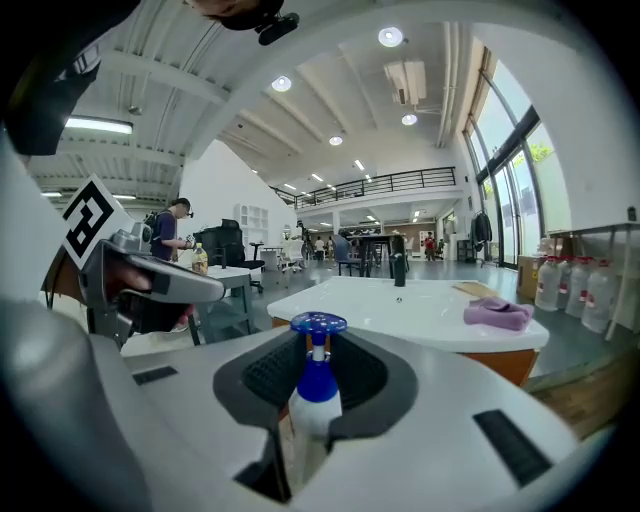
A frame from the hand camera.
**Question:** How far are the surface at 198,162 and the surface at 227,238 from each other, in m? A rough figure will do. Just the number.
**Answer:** 1.9

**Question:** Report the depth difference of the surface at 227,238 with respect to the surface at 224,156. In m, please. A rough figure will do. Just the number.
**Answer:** -0.9

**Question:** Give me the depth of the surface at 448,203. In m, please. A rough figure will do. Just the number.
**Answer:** 5.0

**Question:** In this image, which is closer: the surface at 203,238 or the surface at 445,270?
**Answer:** surface at 203,238

